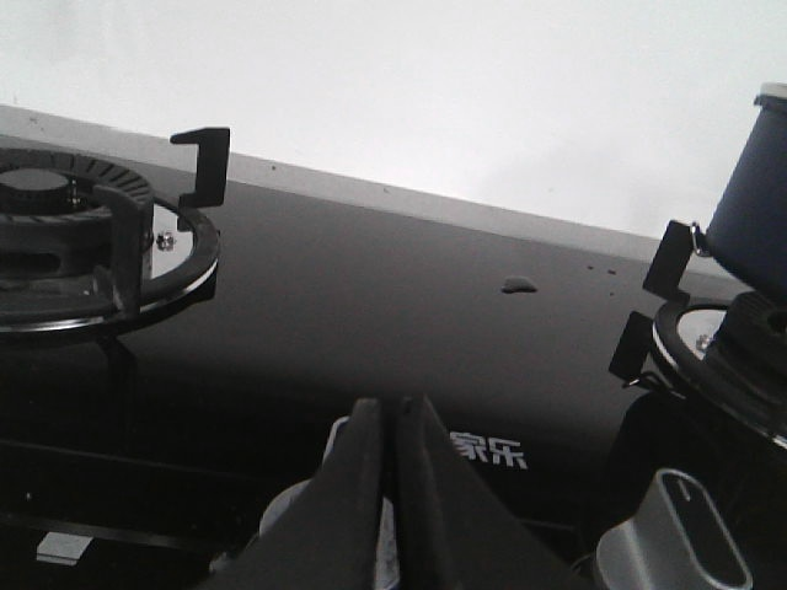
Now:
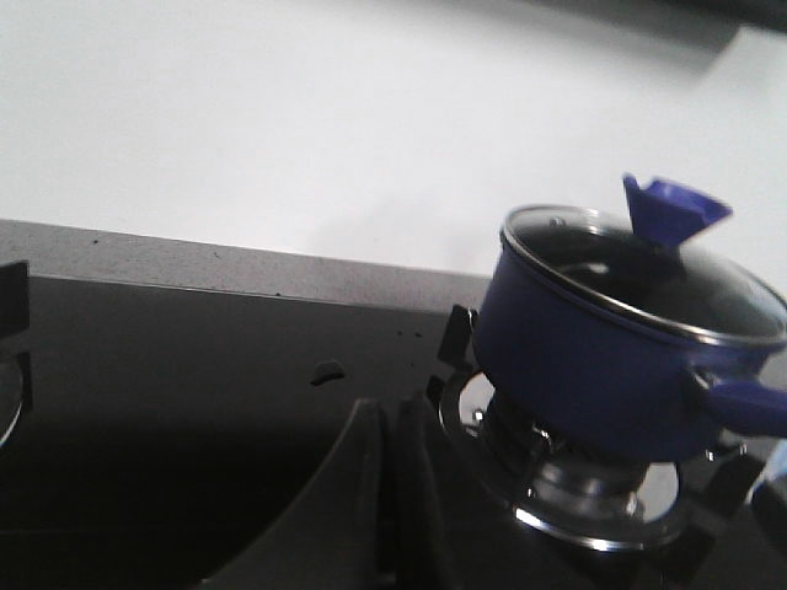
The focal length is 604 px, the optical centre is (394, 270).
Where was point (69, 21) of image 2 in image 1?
out of view
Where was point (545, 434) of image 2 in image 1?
out of view
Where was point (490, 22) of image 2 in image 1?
out of view
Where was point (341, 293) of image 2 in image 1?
[517, 232]
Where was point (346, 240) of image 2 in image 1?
[518, 188]
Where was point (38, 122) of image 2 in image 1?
[235, 42]
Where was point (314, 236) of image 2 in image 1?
[484, 182]
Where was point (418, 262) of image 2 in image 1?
[595, 220]
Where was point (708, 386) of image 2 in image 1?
out of view
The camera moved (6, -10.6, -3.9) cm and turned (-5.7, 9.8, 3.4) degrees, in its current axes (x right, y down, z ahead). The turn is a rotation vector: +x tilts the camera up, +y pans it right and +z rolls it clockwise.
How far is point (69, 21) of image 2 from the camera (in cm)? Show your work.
Same point in image 1: out of view, so can't triangulate
Estimated depth ≈ 46.0 cm
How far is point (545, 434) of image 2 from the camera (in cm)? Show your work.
Same point in image 1: out of view, so can't triangulate
Estimated depth ≈ 34.4 cm
